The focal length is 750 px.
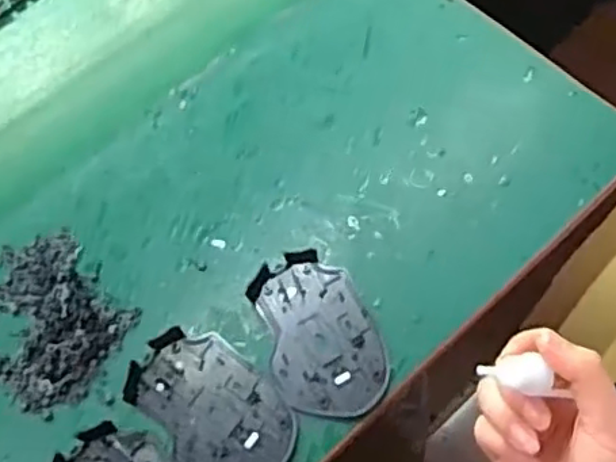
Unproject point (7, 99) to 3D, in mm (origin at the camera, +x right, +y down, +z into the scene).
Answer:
(-256, -113, 650)

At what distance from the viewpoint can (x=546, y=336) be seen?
382 millimetres

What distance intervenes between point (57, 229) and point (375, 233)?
9.34 inches

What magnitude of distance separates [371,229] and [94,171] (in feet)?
0.738

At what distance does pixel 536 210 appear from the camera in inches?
21.07

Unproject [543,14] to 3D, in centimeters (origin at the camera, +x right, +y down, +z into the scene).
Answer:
(29.1, -26.8, 89.8)

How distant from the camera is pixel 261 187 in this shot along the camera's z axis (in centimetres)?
56.7

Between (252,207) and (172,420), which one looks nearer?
(172,420)

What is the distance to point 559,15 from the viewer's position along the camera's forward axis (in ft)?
2.982

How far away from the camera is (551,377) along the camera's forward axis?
381 mm

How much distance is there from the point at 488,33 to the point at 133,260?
1.123 feet

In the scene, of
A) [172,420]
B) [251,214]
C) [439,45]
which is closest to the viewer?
[172,420]

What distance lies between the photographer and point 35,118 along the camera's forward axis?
641 millimetres

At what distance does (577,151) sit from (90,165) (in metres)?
0.377

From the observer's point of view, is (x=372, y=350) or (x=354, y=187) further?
(x=354, y=187)

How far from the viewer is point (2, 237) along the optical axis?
0.575 m

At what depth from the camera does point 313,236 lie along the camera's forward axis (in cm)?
54.2

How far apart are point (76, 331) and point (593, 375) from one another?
1.117 feet

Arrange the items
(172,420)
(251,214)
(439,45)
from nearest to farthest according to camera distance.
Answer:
(172,420) → (251,214) → (439,45)

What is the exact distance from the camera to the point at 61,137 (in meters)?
0.621

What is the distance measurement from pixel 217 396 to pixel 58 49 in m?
0.358

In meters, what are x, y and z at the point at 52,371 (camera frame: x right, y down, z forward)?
(-0.171, 0.094, 0.522)
